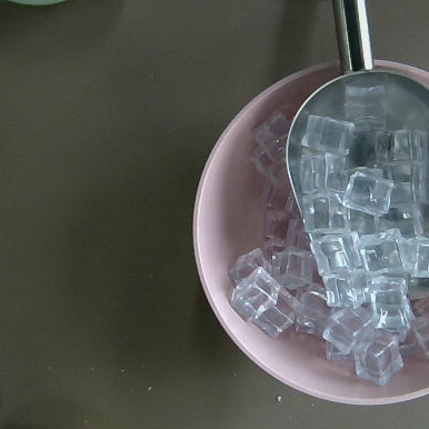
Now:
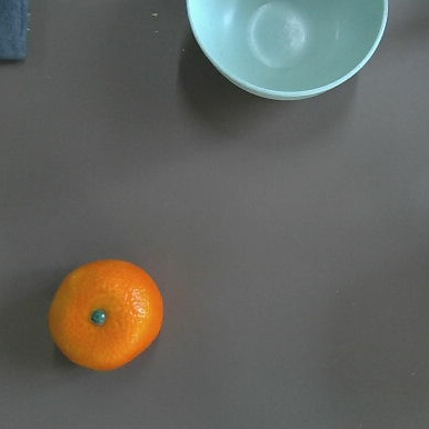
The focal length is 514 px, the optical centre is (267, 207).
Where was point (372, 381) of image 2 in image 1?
[114, 281]
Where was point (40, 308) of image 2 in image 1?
out of view
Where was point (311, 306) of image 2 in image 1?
[62, 208]
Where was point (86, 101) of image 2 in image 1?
out of view
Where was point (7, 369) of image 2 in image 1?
out of view
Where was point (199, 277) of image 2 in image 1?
out of view
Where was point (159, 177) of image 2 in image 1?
out of view
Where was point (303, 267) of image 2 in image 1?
[58, 171]
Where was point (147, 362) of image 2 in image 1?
out of view
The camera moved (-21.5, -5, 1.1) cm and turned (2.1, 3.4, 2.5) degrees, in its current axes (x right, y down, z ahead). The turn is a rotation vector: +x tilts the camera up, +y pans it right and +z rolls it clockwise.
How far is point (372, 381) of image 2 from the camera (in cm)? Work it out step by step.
Match in image 1: (114, 281)
Lens distortion: small
Corrected for the turn = (114, 281) rotated by (-2.1, -3.4, -2.5) degrees = (83, 309)
Disparity in x = 83 - 372 = -289 px
Pixels from centre = 83 - 267 = -184 px
Depth = (focal length · move right - pixels from centre · move ahead) / disparity = (514 · (-21.5) - (-184) · 1.1) / (-289) = (-11051 - (-202.4)) / (-289) = -10848.6 / (-289) = 37.5 cm
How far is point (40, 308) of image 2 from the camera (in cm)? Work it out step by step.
Match in image 1: out of view, so can't triangulate
Depth by eye ≈ 36.9 cm
